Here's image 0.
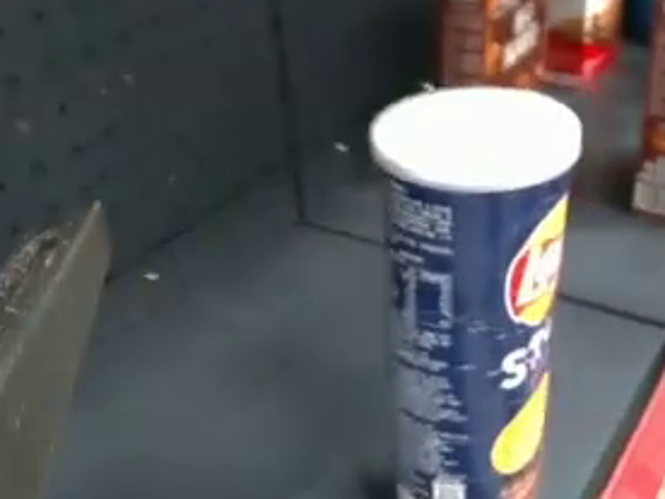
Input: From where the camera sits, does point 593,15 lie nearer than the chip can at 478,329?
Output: no
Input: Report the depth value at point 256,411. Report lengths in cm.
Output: 42.3
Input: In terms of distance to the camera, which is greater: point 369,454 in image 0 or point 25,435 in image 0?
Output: point 369,454 in image 0
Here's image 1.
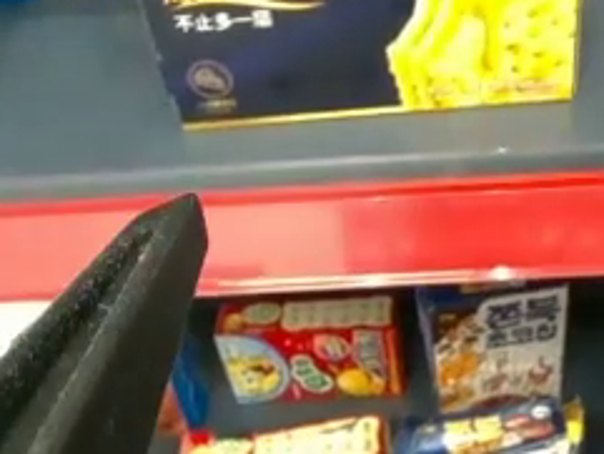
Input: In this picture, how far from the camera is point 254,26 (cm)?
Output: 30.5
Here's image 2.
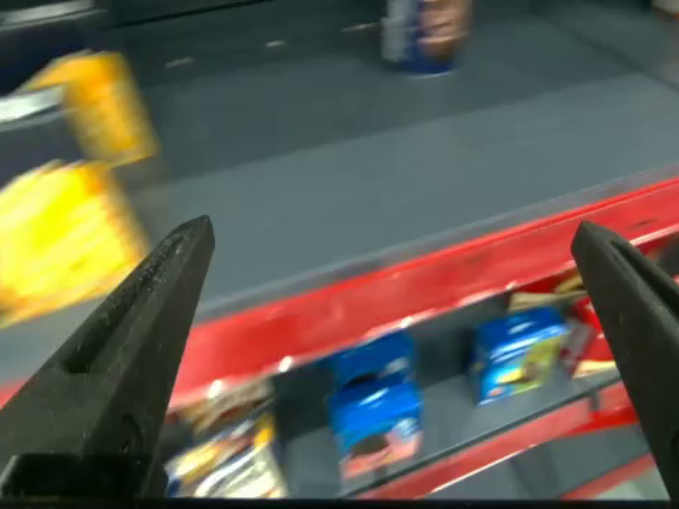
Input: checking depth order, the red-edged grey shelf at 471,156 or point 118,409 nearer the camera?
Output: point 118,409
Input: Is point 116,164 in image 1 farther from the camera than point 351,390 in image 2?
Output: no
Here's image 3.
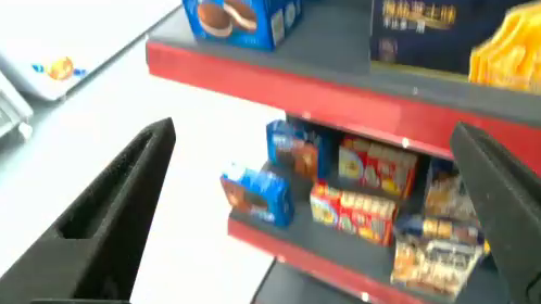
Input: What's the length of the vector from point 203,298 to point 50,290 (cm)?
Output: 108.2
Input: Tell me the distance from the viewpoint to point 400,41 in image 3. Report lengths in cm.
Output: 30.4
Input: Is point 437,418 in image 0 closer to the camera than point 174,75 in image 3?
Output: yes
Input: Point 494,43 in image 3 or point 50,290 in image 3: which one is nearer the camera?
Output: point 50,290 in image 3
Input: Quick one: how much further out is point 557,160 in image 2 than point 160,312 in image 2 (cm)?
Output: 20.5
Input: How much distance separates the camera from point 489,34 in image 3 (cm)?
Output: 26.3
